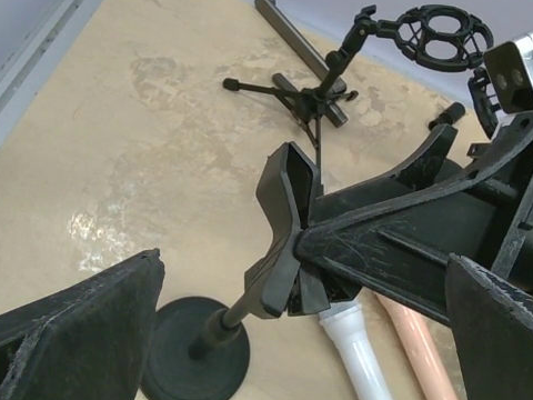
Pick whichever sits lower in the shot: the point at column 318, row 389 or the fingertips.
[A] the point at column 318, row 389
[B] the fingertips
A
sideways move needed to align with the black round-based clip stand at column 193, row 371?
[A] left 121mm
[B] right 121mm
A
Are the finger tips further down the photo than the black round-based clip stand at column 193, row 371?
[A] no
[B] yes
A
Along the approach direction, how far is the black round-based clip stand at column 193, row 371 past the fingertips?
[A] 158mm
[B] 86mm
B
